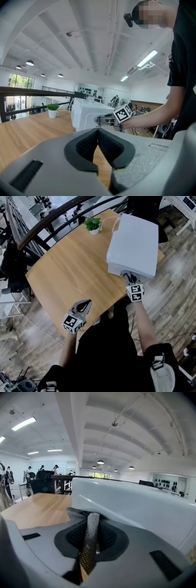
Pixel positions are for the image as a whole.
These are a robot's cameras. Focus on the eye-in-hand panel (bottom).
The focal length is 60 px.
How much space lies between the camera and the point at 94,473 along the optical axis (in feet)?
19.309

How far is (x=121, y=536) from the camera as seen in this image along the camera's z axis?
5.0 centimetres

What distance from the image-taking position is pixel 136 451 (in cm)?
374.5

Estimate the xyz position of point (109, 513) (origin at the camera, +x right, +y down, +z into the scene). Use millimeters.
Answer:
(19, 37, 89)

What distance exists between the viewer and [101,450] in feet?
14.124

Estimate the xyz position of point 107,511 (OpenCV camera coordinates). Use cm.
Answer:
(1.6, 3.6, 9.2)

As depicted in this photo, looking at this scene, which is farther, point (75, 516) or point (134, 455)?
point (134, 455)

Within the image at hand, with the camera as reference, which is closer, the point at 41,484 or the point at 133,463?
the point at 41,484

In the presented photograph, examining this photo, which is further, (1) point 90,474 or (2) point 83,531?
(1) point 90,474

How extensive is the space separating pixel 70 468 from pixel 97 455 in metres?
2.794

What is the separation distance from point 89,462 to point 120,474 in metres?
3.901

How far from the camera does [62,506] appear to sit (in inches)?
17.87

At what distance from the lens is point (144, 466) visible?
430.1 centimetres

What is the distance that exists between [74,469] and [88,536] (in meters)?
5.711

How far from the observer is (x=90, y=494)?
0.418ft

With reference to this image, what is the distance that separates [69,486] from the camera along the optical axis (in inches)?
80.86

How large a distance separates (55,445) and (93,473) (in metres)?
4.293
